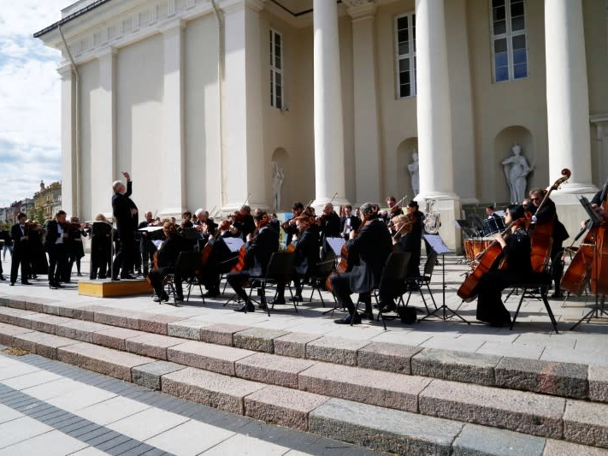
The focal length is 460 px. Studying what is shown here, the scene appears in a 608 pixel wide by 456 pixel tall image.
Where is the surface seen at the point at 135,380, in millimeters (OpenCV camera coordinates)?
(-1807, 1633, 4920)

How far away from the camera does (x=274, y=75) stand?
19328 mm

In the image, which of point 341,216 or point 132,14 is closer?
point 341,216

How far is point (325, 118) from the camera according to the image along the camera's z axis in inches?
603

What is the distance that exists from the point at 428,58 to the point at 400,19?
569 centimetres

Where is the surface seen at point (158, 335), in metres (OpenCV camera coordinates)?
(-1.87, 1.39, 5.90)

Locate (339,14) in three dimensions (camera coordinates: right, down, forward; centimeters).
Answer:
(149, -888, 1916)

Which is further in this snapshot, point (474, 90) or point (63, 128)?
point (63, 128)

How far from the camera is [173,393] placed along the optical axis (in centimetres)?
455

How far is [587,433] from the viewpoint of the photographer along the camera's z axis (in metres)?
2.94

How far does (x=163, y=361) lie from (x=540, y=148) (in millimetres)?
14747

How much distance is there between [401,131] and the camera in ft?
59.3

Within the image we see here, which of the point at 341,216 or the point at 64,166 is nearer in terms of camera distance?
the point at 341,216

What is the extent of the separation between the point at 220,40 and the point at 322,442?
57.1ft

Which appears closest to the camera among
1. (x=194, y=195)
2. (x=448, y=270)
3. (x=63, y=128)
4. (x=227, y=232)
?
(x=227, y=232)

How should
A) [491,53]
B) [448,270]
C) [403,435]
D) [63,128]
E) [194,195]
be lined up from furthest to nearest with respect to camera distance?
[63,128] → [194,195] → [491,53] → [448,270] → [403,435]

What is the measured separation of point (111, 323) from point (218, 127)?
1304 cm

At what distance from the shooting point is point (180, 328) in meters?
5.71

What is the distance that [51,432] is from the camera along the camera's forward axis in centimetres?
379

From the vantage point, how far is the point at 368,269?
556 centimetres

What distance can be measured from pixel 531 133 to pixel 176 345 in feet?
48.1

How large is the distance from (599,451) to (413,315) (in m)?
2.78

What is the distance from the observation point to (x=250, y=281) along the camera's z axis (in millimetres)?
7418
